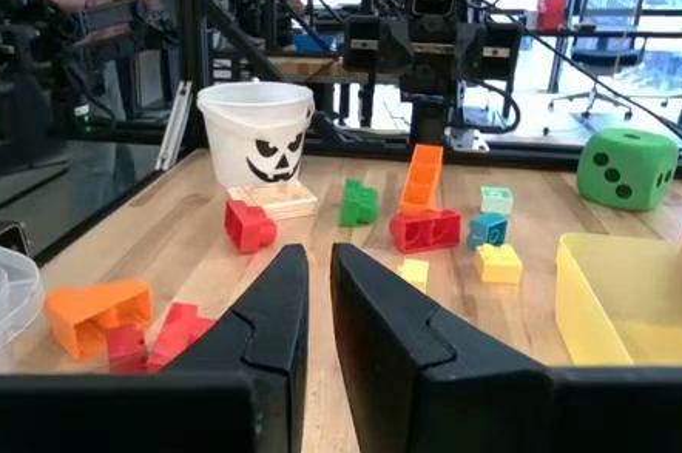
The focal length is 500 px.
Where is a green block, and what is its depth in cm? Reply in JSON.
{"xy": [627, 167], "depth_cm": 56.1}
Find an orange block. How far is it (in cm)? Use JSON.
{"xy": [91, 310], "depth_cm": 35.0}
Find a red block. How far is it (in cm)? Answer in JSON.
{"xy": [428, 230], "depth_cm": 48.8}
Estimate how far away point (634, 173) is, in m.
0.558
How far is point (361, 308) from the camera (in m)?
0.080
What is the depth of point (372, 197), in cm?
55.1
